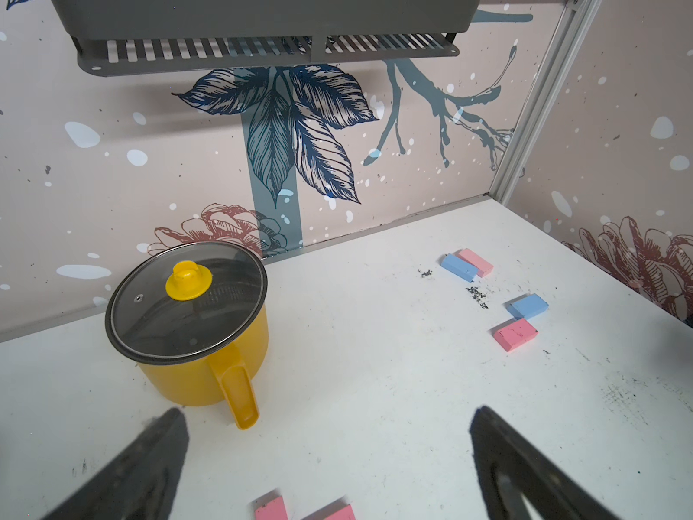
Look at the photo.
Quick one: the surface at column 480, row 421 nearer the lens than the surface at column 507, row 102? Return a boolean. True
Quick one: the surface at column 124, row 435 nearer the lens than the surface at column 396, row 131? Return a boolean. True
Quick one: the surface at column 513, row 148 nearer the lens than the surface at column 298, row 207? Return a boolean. False
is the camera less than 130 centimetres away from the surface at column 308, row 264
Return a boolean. True
